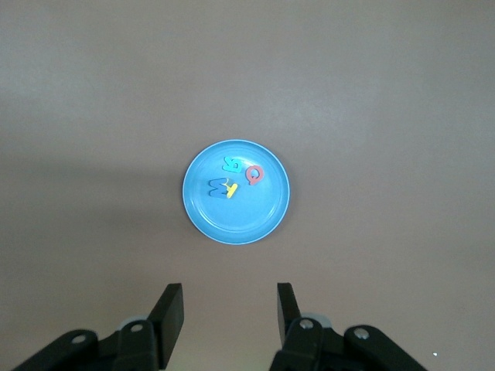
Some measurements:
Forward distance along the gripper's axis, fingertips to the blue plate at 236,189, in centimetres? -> 40.9
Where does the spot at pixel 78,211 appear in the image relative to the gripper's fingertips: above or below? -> above
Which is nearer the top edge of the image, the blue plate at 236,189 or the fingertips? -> the blue plate at 236,189
